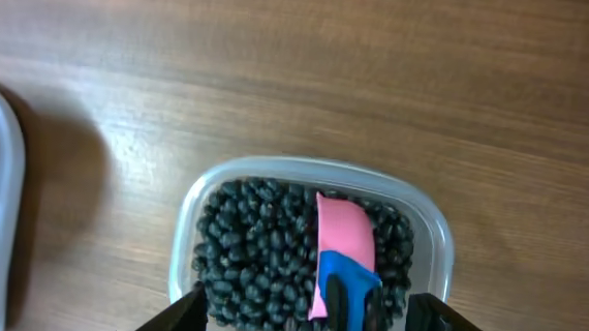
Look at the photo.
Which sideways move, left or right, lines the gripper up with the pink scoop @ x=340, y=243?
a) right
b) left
a)
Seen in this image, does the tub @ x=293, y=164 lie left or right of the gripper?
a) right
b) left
b)
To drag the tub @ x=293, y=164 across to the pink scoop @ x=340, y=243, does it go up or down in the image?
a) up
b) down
b)
